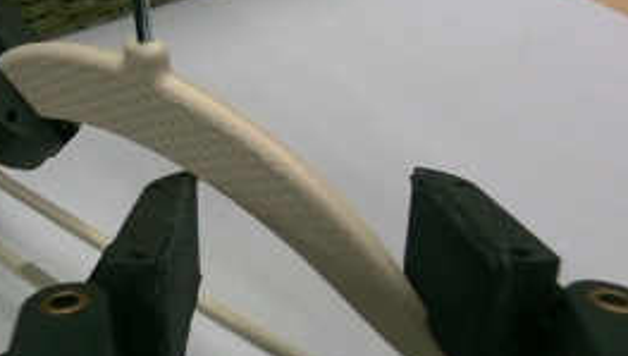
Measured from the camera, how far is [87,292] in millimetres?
67

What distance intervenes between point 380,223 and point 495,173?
0.246 feet

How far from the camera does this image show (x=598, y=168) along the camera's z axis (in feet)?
0.971

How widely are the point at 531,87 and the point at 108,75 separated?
0.980 ft

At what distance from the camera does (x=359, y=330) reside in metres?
0.216

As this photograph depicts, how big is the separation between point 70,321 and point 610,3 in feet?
1.696

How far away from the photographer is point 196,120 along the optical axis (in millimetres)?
102

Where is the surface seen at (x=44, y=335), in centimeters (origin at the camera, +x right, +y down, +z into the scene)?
(-3.2, 1.9, 5.9)

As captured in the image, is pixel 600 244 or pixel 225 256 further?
pixel 600 244

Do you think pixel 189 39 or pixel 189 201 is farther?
pixel 189 39

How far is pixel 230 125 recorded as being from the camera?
0.100 meters

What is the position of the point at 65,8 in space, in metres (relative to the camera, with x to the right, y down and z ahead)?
(-0.164, -0.112, 0.327)

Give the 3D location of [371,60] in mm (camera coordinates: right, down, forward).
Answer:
(36, -77, 345)

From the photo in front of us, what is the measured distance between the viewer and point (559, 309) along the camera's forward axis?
73 mm

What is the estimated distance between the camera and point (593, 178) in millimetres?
291

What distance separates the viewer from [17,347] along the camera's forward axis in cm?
5.7

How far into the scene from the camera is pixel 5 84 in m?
0.111

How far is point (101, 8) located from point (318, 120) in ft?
0.571

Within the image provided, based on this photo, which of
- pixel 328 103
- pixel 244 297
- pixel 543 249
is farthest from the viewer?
pixel 328 103

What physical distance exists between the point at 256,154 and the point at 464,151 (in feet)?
0.725

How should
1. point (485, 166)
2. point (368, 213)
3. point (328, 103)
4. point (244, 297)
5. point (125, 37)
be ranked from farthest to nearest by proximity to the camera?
point (125, 37)
point (328, 103)
point (485, 166)
point (368, 213)
point (244, 297)

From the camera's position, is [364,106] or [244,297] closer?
[244,297]

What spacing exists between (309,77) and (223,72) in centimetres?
5.4
